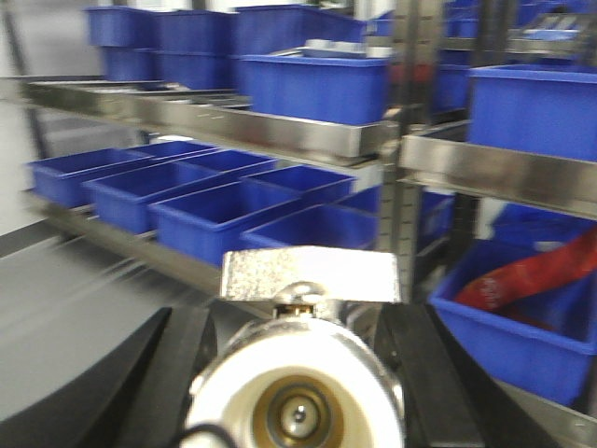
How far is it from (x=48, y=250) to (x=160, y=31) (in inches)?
50.08

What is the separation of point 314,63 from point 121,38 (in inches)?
56.07

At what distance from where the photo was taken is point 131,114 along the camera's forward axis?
4.914 feet

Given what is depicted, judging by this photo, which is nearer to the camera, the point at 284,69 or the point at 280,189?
the point at 284,69

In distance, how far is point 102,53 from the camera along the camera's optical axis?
7.603ft

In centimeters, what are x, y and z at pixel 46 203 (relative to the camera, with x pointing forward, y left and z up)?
(210.0, 108.6, 0.2)

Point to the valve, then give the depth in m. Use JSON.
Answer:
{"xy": [296, 400], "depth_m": 0.112}

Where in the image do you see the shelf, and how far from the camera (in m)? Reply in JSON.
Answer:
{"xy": [494, 172], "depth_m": 0.902}

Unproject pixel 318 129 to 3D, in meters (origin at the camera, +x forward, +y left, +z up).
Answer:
(1.101, -0.077, 0.180)

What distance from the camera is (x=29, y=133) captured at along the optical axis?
2330 mm

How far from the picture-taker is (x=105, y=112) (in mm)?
1572

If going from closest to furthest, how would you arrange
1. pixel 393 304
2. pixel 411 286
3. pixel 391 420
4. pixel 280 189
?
pixel 391 420 < pixel 393 304 < pixel 411 286 < pixel 280 189

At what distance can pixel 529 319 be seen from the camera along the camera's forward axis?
1370 millimetres

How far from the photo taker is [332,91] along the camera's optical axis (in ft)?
3.661

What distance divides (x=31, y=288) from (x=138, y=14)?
1.319 metres

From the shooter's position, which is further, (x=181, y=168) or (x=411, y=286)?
(x=181, y=168)

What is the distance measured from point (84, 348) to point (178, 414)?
1842 mm

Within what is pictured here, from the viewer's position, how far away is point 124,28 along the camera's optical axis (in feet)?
6.991

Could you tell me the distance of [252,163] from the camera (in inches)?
97.36
